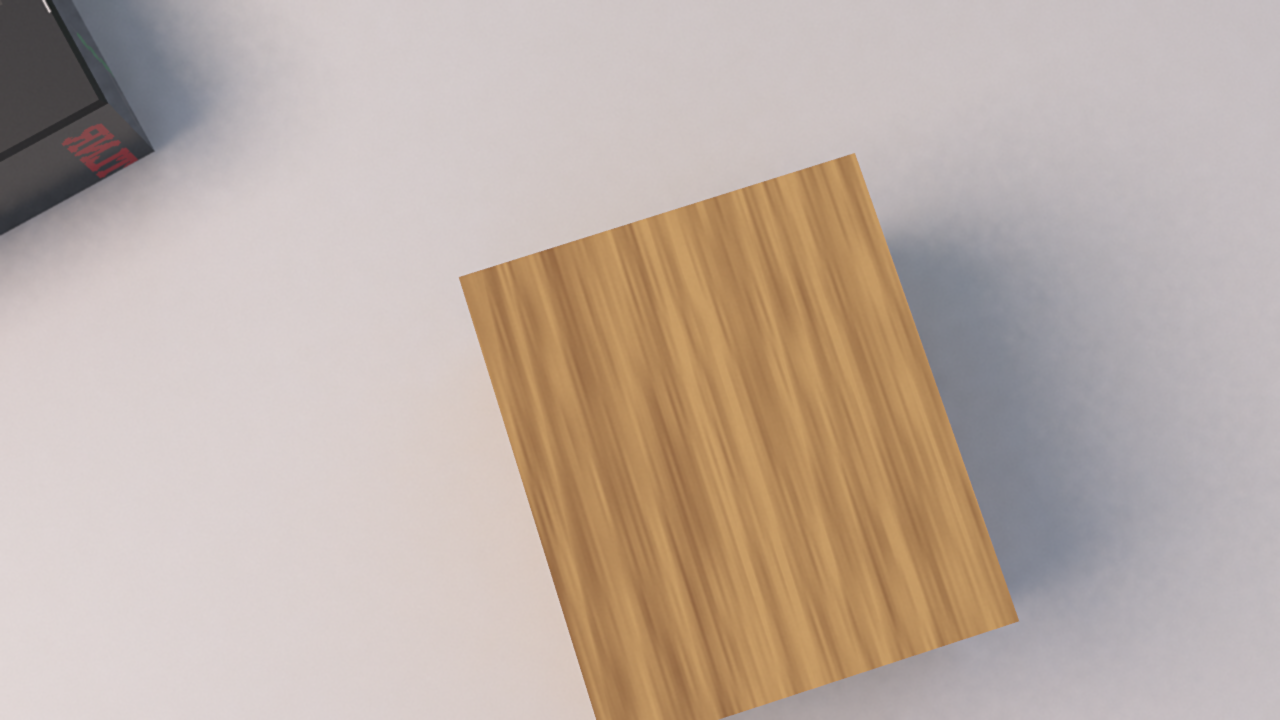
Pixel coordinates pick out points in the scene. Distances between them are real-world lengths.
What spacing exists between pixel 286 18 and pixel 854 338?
10.7 cm

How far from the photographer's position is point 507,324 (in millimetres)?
221

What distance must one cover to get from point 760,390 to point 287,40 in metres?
0.10

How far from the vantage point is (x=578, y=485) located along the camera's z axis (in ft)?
0.71

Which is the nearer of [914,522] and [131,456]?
[914,522]

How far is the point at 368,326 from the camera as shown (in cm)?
26.7

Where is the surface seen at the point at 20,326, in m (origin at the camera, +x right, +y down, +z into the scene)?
(-0.091, -0.005, 0.267)

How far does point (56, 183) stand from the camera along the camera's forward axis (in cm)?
26.2

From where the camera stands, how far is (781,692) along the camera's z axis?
0.21 meters

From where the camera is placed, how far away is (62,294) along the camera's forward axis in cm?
26.8

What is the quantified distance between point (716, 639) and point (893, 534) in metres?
0.02

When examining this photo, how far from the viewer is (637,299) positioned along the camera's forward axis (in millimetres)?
221

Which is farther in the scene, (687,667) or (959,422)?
(959,422)

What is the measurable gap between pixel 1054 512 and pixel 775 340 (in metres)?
0.06

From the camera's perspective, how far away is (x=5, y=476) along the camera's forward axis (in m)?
0.26

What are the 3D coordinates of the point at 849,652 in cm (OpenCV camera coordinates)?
(2.5, 3.4, 21.4)

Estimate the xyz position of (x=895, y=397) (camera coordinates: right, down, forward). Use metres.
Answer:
(0.031, 0.004, 0.219)

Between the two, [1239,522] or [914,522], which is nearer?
[914,522]

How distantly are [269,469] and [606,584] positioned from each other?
69 millimetres

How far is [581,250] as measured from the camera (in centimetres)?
22.2
